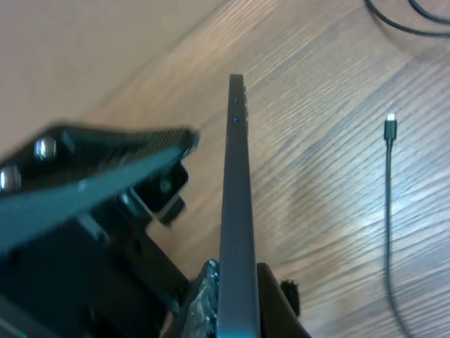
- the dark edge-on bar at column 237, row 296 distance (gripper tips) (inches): 1
